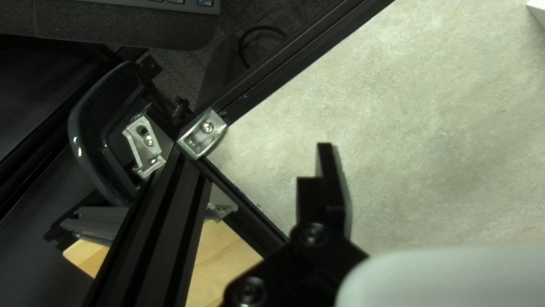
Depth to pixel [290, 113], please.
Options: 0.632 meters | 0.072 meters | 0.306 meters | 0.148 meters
0.306 meters
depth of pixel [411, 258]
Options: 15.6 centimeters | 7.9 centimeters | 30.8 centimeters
7.9 centimeters
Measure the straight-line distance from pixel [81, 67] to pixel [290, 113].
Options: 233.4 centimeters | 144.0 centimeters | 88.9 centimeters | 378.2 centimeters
88.9 centimeters
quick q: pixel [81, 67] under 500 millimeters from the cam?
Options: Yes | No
No
